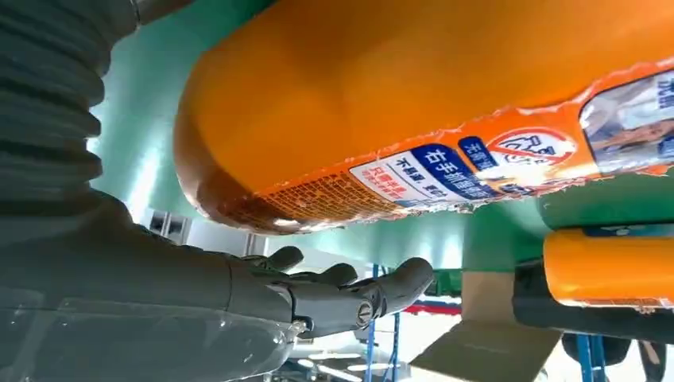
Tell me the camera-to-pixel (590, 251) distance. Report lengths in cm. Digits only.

32.1

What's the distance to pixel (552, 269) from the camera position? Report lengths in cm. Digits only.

34.2

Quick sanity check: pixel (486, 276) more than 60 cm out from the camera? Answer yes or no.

yes

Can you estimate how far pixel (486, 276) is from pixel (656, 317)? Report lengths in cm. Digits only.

35.4

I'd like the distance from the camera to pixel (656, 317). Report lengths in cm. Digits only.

41.0

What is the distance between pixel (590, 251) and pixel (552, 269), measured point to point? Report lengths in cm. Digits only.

3.7

